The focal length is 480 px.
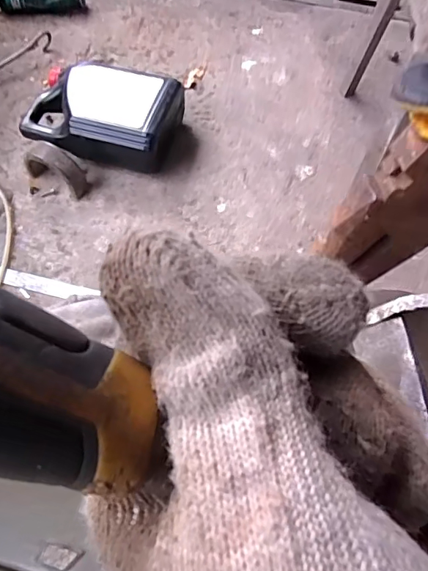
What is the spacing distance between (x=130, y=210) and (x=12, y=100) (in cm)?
43.8

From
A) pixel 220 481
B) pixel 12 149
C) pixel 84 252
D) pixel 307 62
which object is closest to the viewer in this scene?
pixel 220 481

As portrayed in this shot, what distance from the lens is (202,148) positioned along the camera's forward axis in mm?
1006

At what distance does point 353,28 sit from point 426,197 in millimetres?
1271

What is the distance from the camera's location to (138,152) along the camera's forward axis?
2.976 feet

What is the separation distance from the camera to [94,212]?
0.917m

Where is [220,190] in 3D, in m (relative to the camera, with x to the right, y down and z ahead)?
(0.006, -0.184, 0.949)

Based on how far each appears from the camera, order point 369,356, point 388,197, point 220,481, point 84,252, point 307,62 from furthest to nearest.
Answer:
point 307,62
point 84,252
point 369,356
point 388,197
point 220,481

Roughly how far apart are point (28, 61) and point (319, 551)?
128.3 cm

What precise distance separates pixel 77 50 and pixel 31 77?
0.135 meters

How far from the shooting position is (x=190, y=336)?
83 mm

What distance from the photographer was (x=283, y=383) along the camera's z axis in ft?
0.280

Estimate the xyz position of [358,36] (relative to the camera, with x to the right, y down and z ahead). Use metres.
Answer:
(0.337, -0.596, 1.194)

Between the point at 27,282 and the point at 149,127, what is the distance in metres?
0.364

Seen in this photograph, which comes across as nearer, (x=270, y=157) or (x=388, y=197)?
(x=388, y=197)

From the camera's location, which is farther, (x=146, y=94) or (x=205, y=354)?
(x=146, y=94)

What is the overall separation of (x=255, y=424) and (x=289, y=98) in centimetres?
111.6

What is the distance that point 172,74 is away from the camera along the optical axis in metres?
1.123

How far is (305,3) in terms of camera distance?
4.194 feet

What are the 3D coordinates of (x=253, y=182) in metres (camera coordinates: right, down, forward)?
(0.072, -0.204, 0.965)

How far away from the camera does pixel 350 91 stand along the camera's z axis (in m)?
1.059

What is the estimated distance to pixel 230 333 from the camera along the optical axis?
0.271 ft

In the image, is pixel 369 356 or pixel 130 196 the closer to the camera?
pixel 369 356
